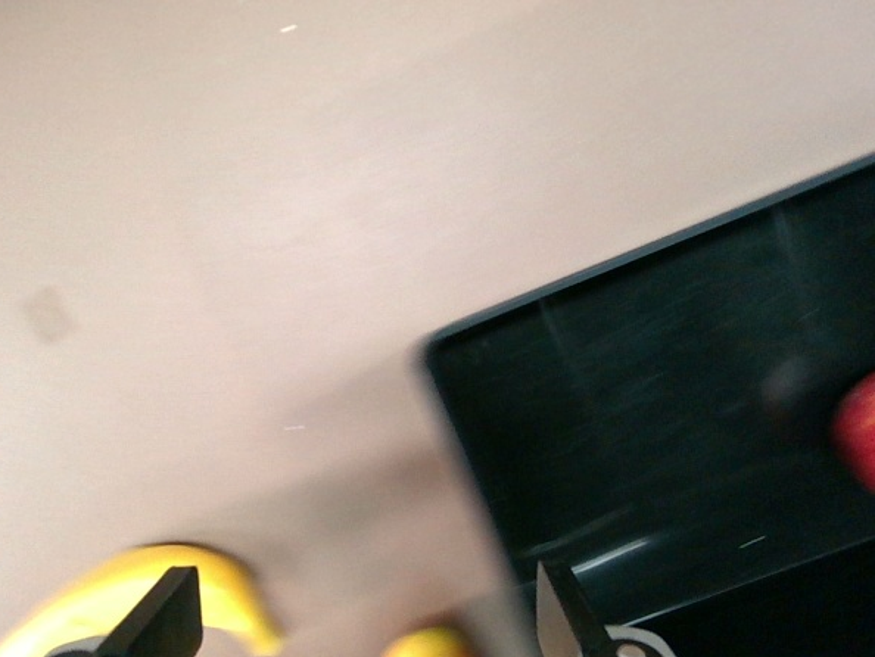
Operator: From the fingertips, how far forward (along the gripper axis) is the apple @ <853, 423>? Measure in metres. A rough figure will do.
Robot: That'd be 0.16 m.
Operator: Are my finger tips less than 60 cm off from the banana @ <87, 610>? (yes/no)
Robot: yes
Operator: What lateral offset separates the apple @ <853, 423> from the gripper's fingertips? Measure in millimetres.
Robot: Estimate: 267 mm right.
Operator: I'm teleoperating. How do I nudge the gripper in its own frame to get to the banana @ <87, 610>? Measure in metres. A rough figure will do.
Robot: The gripper should go 0.18 m left, 0.10 m down and 0.16 m forward.
